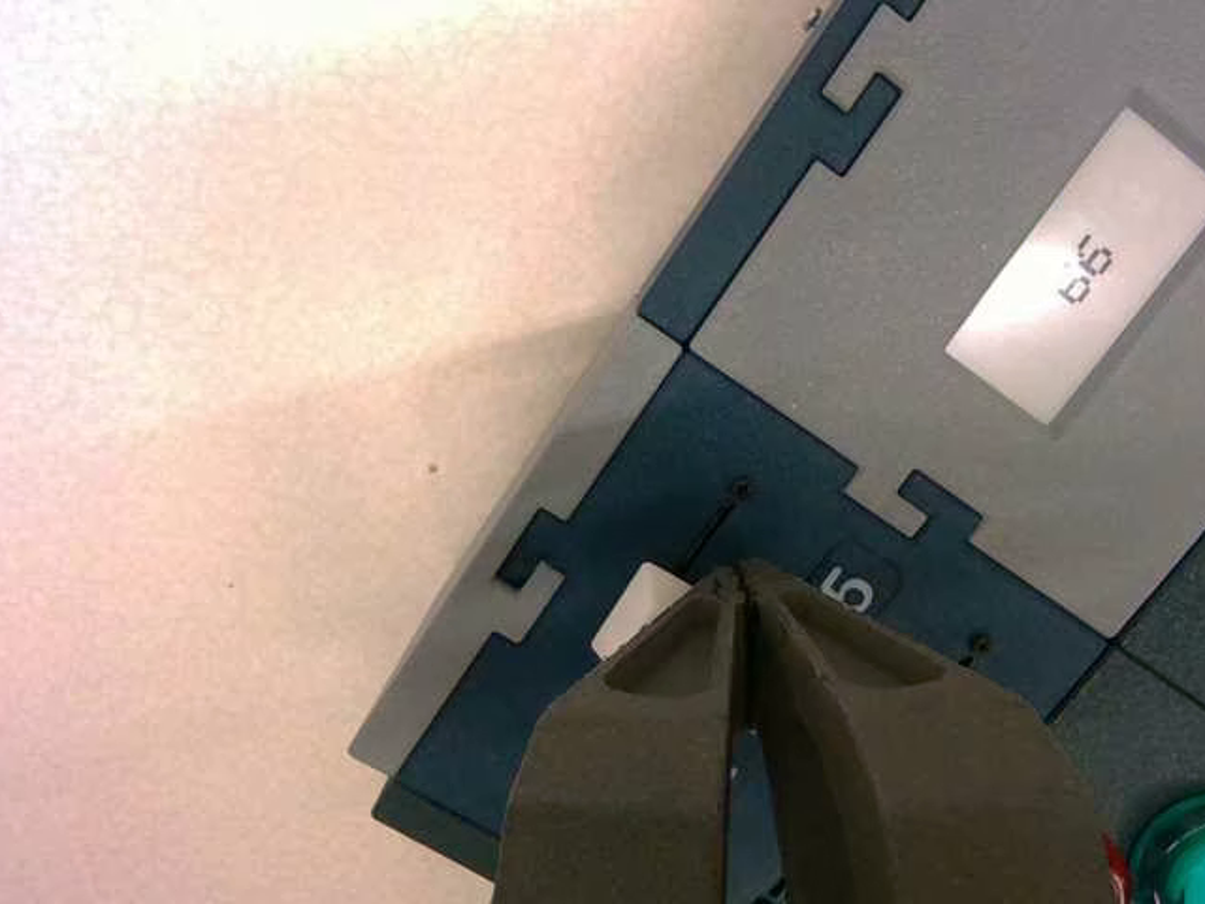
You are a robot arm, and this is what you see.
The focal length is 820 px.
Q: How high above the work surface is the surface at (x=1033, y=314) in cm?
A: Its height is 8.7 centimeters.
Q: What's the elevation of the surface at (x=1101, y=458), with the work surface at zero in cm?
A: Its height is 8.7 centimeters.
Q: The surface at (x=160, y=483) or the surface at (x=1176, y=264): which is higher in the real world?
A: It's the surface at (x=1176, y=264).
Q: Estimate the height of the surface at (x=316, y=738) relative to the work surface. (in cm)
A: It's 0.0 centimeters up.
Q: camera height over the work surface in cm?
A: The camera is at 22.6 centimeters.
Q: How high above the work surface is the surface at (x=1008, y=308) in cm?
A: Its height is 8.7 centimeters.
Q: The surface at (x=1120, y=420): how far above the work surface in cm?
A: Its height is 8.7 centimeters.
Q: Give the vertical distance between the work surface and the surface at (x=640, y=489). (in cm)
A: It's 8.8 centimeters up.
